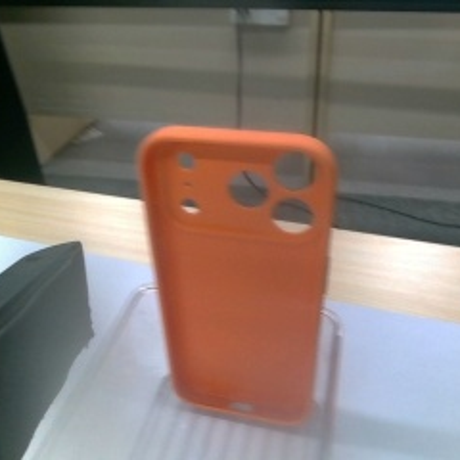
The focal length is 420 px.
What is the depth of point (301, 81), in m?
1.326
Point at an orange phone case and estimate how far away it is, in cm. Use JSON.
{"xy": [240, 267], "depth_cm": 18.2}
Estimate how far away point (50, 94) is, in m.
1.536
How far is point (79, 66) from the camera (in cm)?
144.1
